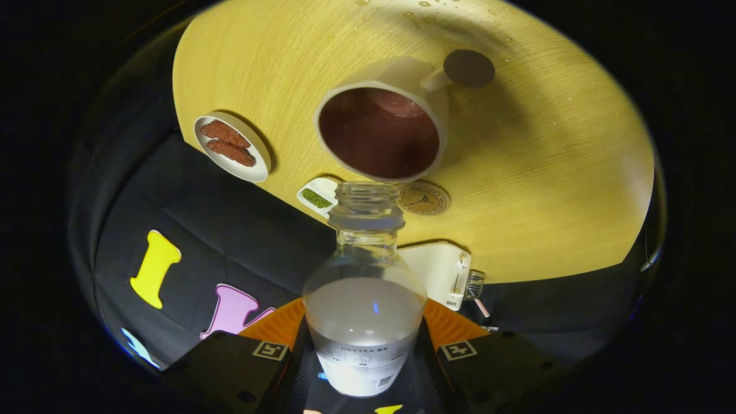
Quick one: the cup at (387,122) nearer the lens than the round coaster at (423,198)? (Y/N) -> Y
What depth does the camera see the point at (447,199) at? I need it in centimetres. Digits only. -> 30.0
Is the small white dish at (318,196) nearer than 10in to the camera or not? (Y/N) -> N
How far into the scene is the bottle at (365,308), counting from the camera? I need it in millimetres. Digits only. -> 80
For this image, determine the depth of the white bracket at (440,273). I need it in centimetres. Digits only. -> 36.3
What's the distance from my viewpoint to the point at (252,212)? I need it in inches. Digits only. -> 23.1
